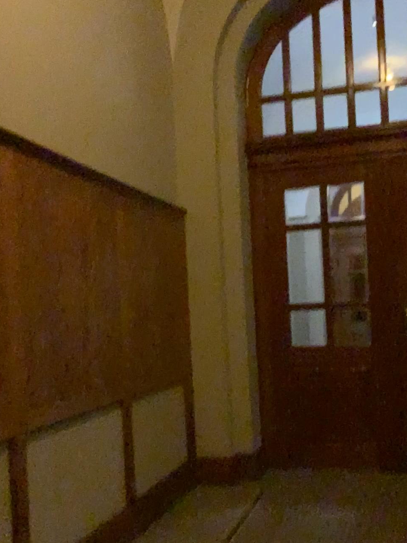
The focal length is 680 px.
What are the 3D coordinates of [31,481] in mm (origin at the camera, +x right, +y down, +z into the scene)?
(-815, 991, 3182)

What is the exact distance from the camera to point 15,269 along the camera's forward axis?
123 inches

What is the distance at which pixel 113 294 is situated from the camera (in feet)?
13.7

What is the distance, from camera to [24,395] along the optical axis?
3.14m

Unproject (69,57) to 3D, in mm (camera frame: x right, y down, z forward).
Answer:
(-760, -1208, 3911)

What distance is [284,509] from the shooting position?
4.64 metres

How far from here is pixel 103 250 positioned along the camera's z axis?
4.08m

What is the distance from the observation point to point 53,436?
11.2ft

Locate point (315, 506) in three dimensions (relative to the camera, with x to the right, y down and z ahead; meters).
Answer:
(0.79, 1.65, 4.68)

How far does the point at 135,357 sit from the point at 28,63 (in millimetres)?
1935

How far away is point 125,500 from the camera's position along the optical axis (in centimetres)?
420

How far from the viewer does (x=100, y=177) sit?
13.5 ft

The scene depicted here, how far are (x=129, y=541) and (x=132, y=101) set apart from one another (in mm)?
2953

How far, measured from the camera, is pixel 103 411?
3975mm
